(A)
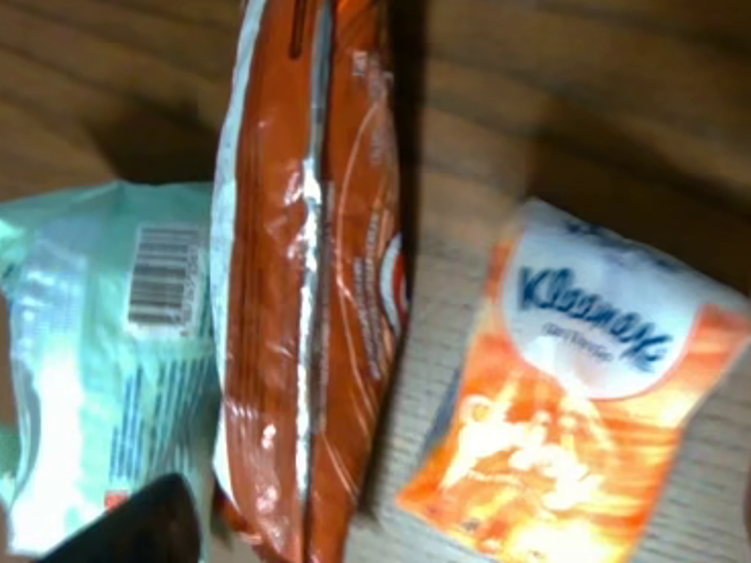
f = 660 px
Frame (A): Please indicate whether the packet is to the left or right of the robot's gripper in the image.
right

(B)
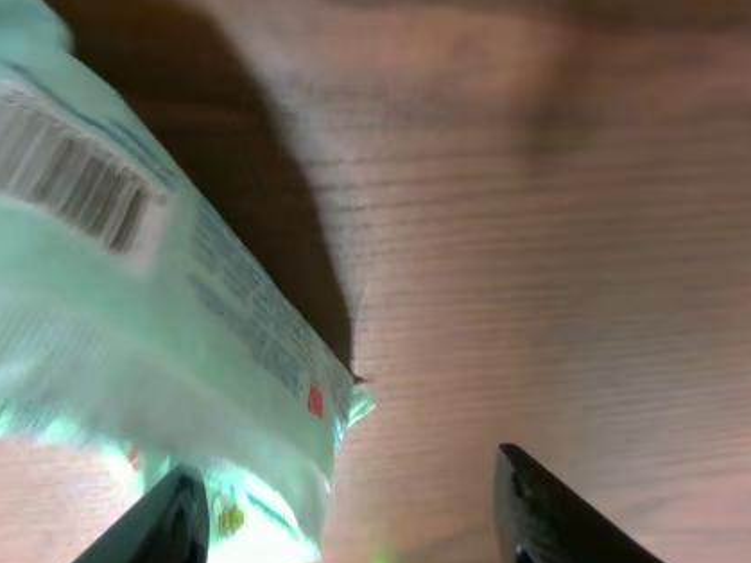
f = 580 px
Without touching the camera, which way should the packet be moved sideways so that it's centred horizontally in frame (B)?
right

